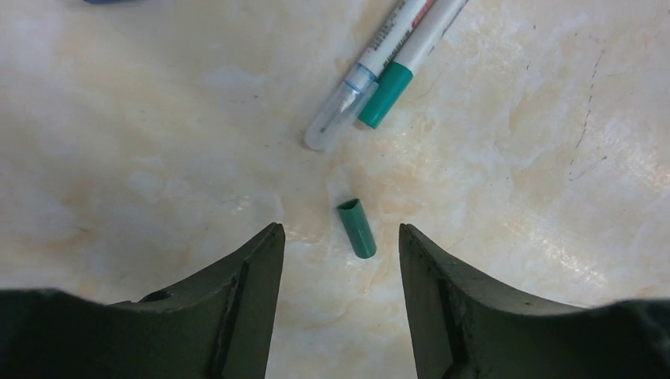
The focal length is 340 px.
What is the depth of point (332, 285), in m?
0.194
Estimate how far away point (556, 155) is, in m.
0.184
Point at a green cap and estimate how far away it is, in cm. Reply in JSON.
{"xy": [397, 76], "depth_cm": 15.2}
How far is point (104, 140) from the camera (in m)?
0.157
